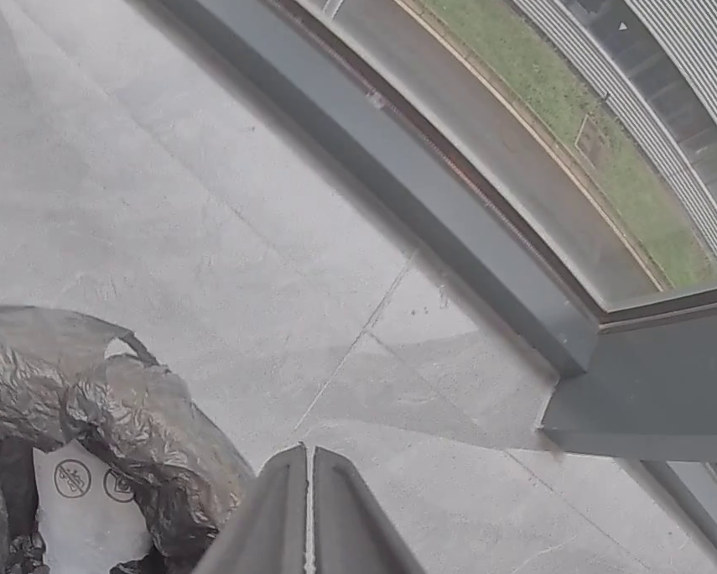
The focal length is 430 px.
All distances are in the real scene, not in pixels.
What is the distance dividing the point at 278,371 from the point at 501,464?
28.4 centimetres

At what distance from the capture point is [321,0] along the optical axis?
38.8 cm

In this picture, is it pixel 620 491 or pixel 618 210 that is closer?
pixel 618 210

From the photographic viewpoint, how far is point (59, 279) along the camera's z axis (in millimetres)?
312

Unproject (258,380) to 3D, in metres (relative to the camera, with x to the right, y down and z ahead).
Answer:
(-0.088, 0.085, 0.380)

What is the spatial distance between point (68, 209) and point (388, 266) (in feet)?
1.033

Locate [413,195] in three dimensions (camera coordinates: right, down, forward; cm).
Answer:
(5.7, -9.1, 43.5)

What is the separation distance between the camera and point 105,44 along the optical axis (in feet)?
1.150

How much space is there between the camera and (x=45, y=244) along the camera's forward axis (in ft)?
1.014

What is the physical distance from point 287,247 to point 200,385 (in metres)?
0.149

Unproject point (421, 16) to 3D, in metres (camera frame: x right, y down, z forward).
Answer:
(0.064, -0.245, 0.353)

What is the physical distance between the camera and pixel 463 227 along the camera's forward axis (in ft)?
1.490

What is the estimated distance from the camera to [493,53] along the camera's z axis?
35.2 cm

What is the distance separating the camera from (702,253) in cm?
38.8

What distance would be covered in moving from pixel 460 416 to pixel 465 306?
0.394ft

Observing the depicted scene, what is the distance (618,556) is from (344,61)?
0.774 metres

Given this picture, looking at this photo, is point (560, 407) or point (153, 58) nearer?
point (153, 58)

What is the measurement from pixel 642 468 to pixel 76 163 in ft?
2.800

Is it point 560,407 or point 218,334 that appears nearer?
point 218,334

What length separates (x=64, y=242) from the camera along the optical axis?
0.317 m

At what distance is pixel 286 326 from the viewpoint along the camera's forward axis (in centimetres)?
39.8
